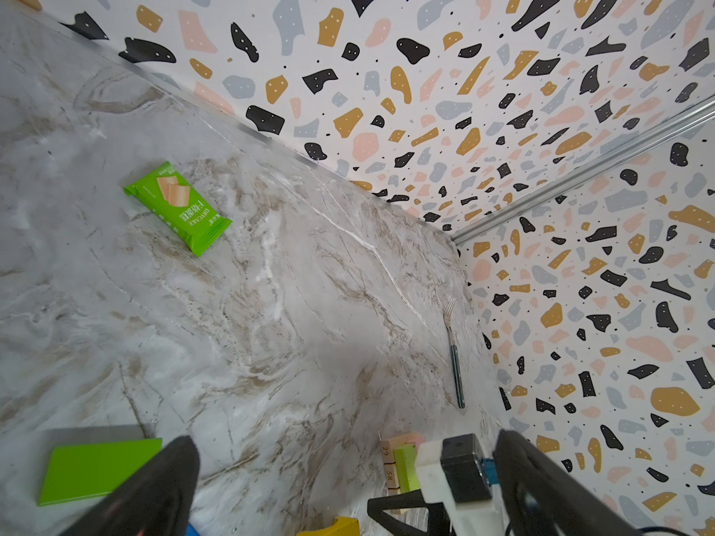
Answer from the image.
How long would a straight line from the spot at pixel x=634, y=94 to the tower @ x=403, y=459 be (meters)? Round it. Number only. -> 0.71
how far the spot at pixel x=323, y=391 from the spot at pixel x=649, y=39
Use meters. Round it. Number only. -> 0.67
From where this photo was taken, how far away is the tower @ x=403, y=459 (meters)? Round it. Number only. -> 0.37
What distance separates the spot at pixel x=649, y=39 from the camera (meters)? Round it. Number only. -> 0.48
